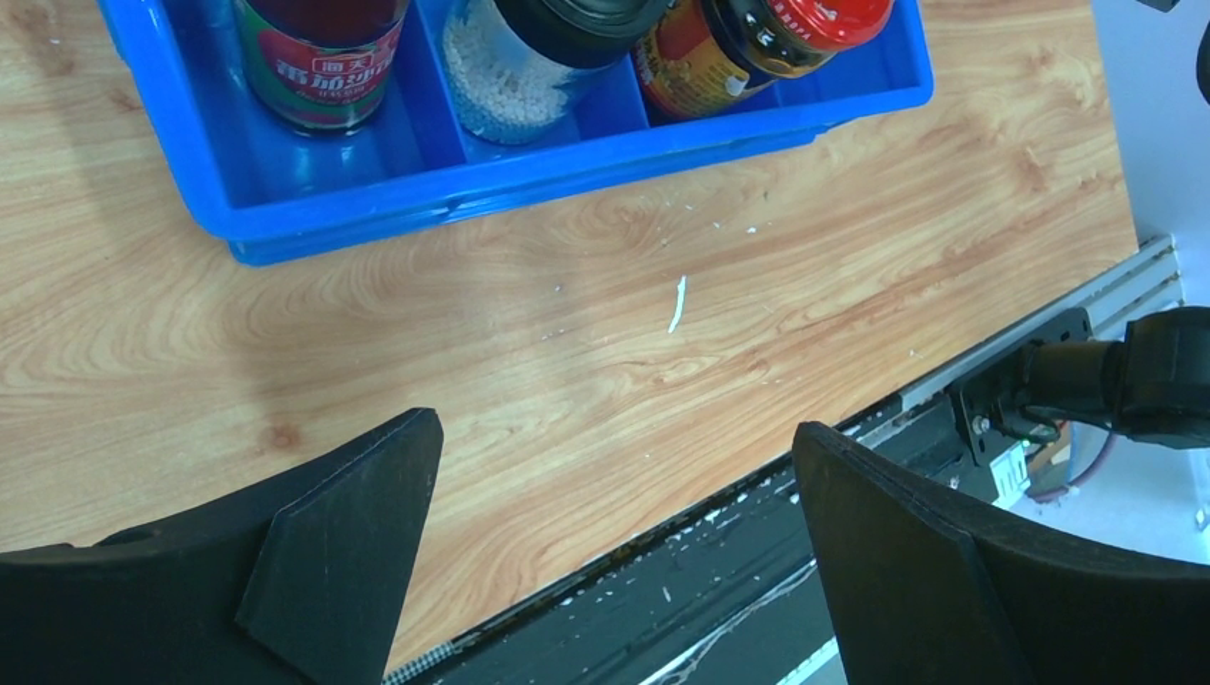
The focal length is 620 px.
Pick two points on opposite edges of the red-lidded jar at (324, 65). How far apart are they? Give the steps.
Physical size ~ 5.2 cm
Opposite edges: (244, 65), (388, 65)
Apparent size = 388 - 244 = 144 px
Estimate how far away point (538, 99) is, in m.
0.246
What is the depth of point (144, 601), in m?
0.059
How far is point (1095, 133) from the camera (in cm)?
57.6
